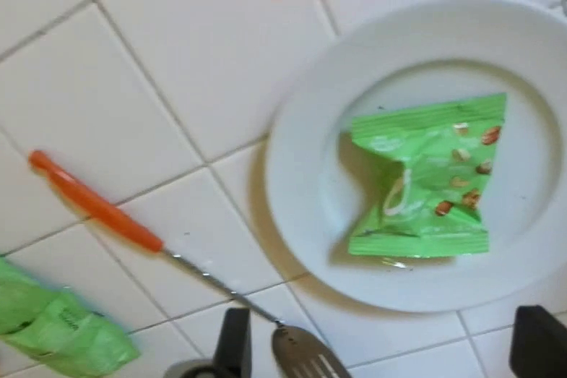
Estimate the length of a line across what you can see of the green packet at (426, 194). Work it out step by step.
True size ≈ 9.4 cm
Opposite edges: (425, 257), (428, 106)
Size in pixels = √((428 - 425)² + (257 - 106)²) = 151 px
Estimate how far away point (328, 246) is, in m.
0.365
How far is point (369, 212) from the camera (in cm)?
34.6
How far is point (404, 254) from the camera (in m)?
0.338
